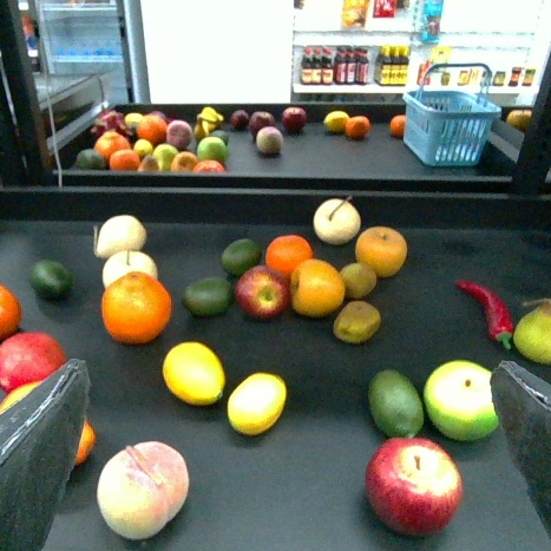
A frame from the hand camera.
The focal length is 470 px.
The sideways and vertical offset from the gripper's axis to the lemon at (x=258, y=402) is 0.003 metres to the right and 0.310 metres down.
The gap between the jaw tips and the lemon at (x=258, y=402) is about 0.430 metres.
